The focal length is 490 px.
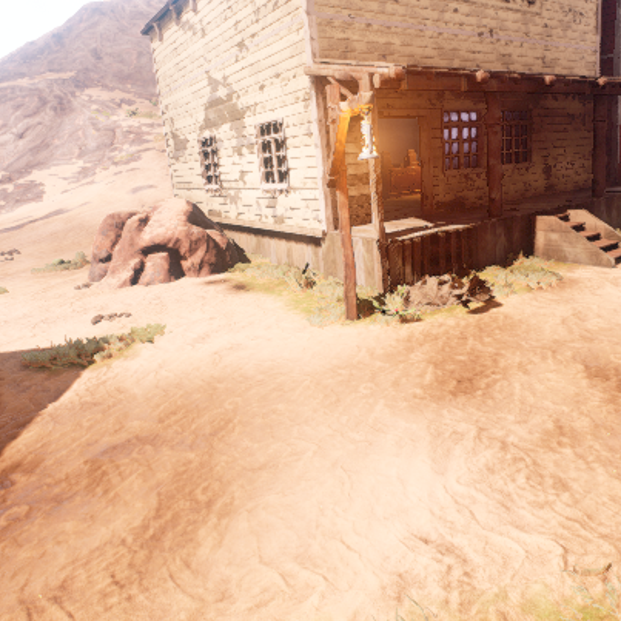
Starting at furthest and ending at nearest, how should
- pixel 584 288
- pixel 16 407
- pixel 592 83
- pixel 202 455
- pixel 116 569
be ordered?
pixel 592 83, pixel 584 288, pixel 16 407, pixel 202 455, pixel 116 569

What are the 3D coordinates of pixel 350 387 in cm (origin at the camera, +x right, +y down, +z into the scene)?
(45, 80, 534)

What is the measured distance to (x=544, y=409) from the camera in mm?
4470

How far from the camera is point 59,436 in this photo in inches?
199

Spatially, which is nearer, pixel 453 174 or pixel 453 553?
pixel 453 553

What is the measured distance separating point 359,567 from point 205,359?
13.1ft

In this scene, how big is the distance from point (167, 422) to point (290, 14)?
312 inches

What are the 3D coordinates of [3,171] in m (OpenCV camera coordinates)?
(-20.83, -9.65, 34.96)

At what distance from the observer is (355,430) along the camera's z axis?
4.52 metres

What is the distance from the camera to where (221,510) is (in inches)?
146

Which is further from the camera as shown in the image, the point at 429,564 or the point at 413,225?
the point at 413,225

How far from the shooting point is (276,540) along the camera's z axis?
337 centimetres

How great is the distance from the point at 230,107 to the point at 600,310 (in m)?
9.73

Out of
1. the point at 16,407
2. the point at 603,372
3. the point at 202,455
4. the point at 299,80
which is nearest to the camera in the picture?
the point at 202,455

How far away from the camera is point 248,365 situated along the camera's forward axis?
6.20m

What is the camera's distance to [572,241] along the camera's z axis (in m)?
9.30

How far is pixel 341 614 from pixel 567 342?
14.5ft

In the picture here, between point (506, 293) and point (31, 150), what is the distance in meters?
38.0

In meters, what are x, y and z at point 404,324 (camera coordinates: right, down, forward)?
(1.37, 0.18, 7.02)

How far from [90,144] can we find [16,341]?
101 ft

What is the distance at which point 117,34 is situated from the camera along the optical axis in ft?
161

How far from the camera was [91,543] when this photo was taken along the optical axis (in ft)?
11.8

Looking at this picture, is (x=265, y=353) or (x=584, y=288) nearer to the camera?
(x=265, y=353)
